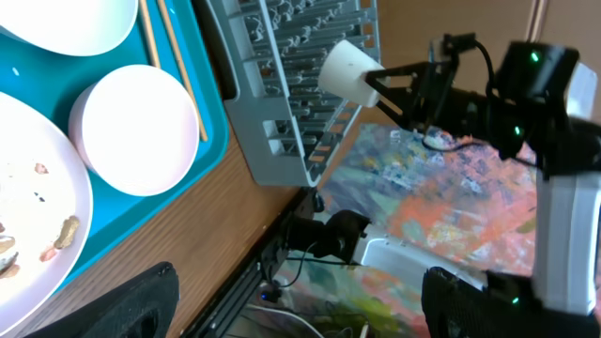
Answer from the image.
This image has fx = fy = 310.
Considering the location of the bowl at pixel [134, 134], what displacement along the camera's left/right, up/down and forward/back would the plate at pixel [34, 144] need to reach it?
Answer:
right by 1.5 inches / up by 0.6 inches / forward by 2.9 inches
is the bowl at pixel [134, 134] more than 10 inches across
Write 1 for yes and 0 for no.
Answer:
0
